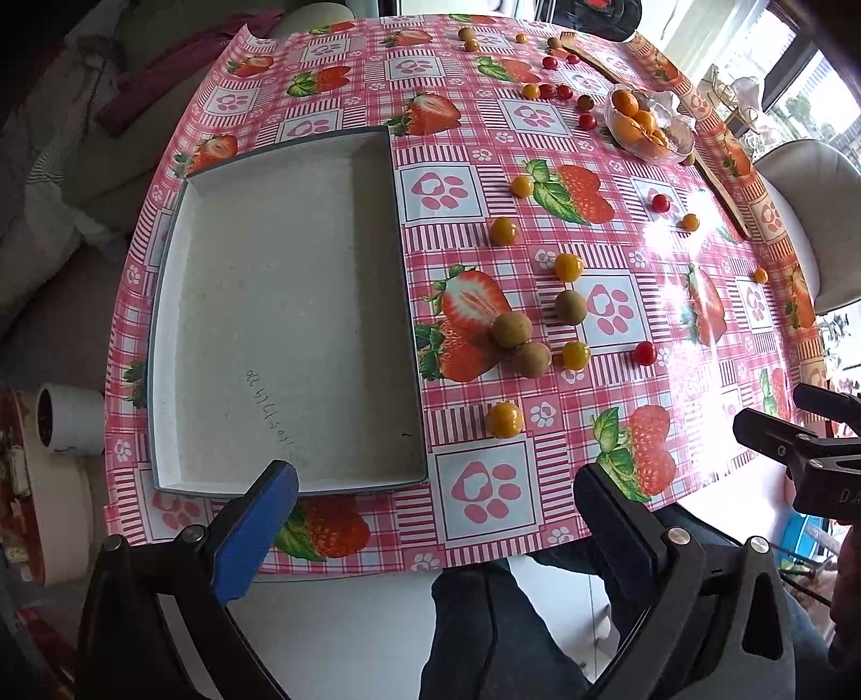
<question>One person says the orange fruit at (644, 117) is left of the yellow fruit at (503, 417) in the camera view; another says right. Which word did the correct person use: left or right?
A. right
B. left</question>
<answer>A</answer>
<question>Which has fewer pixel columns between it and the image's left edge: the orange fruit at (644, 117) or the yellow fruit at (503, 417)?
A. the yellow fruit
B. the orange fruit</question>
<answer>A</answer>
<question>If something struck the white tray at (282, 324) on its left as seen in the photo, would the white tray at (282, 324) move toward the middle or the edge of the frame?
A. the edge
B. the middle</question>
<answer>B</answer>
